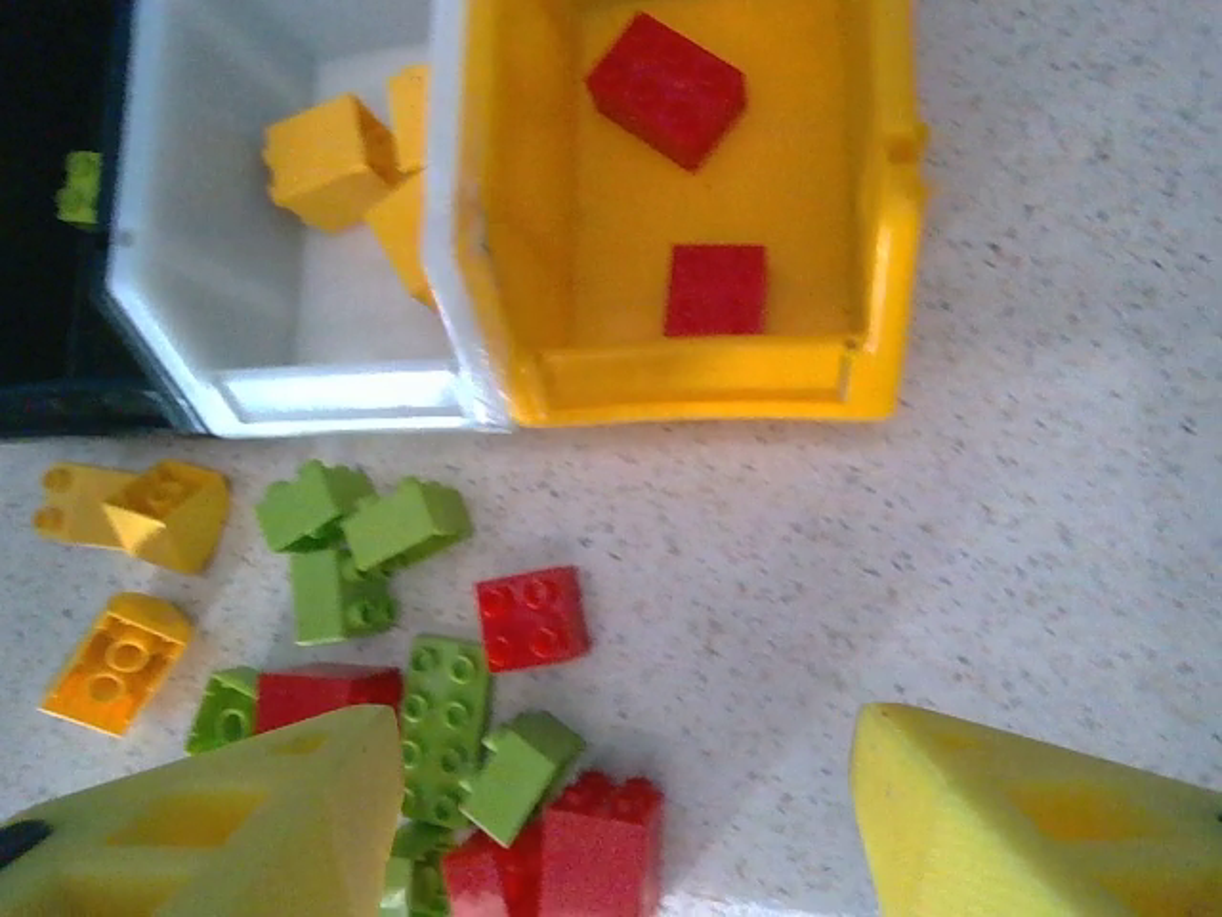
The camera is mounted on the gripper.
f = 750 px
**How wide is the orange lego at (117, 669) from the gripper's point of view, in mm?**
About 33 millimeters.

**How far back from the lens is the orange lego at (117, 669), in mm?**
283 millimeters, roughly.

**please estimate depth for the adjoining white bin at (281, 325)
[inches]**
11.8 inches.

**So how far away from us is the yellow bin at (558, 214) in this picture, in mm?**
262 millimeters, roughly.

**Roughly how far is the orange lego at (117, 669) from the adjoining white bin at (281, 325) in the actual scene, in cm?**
About 14.7 centimeters apart.

